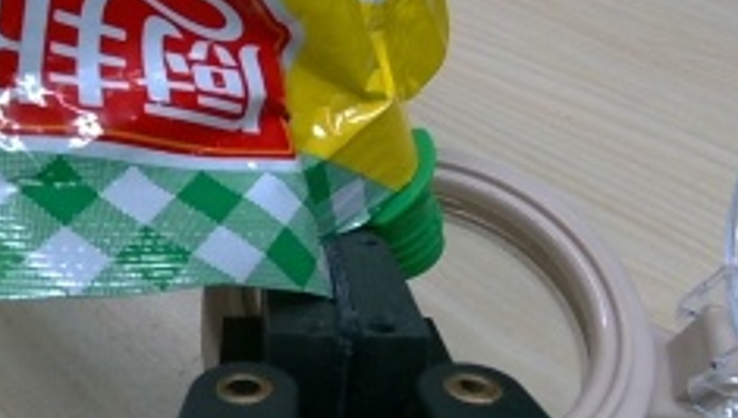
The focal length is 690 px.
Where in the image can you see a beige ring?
(566, 315)

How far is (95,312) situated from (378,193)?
0.146 meters

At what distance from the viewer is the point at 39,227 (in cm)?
6.2

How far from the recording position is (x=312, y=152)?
92 millimetres

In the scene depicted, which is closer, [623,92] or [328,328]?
[328,328]

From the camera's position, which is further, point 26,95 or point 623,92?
point 623,92

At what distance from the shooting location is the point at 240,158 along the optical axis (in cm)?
7.9

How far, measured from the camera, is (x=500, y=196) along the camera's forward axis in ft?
0.464

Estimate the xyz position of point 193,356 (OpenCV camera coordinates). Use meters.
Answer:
(-0.056, 0.047, 0.209)

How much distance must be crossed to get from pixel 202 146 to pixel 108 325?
158mm

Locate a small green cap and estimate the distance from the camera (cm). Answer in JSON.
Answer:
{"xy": [412, 224], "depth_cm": 11.4}

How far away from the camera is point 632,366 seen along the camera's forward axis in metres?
0.120

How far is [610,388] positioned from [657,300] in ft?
0.514

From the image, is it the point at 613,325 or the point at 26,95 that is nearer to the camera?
the point at 26,95

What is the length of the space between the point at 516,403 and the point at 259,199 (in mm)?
36

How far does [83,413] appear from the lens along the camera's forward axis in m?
0.189

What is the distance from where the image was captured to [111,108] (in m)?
0.069

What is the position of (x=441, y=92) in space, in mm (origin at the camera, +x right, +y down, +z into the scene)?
(32, -54, 331)

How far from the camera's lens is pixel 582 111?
0.336 metres
